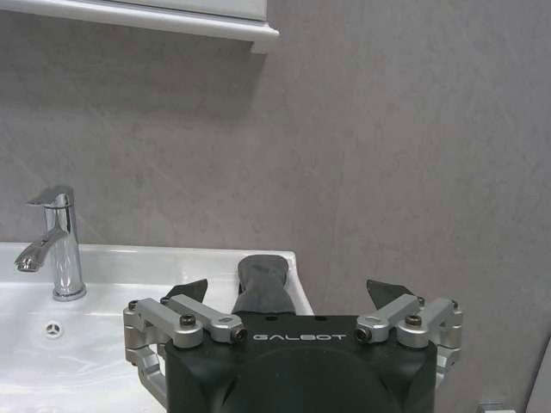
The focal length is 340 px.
**Question:** Along the viewing direction, how far away is the point at (474,187)?
**Answer:** 686mm.

**Question:** Please tell me the depth of the point at (188,163) as seen from the camera.
**Answer:** 598mm.

**Question:** So how far away from us is the point at (445,166) in this picture?
**Answer:** 666mm.

**Question:** Between the point at (27,326) and the point at (461,299), which is at greater depth?
**Answer:** The point at (461,299).

**Question:** Is the point at (142,154) more than 1000mm from where the picture was taken?
**Answer:** No.

**Question:** Straight-line distance, the point at (474,187) to the point at (27,326)?
**Answer:** 845mm.

